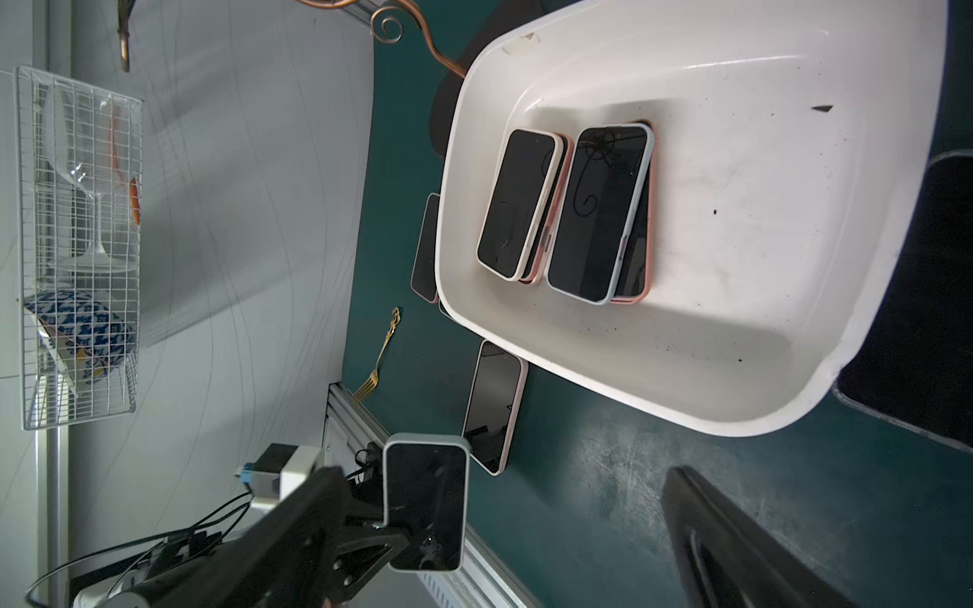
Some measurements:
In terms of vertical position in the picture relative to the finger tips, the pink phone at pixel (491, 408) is further up.
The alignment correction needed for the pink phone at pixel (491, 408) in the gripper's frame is 0.6 centimeters left and 22.6 centimeters down.
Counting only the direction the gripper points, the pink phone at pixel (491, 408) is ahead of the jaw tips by 26.8 centimeters.
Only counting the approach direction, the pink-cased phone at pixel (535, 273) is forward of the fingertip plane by 28.6 centimeters.
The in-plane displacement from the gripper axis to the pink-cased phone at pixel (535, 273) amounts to 4.2 centimeters right and 5.9 centimeters down.
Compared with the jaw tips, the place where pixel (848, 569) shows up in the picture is lower.
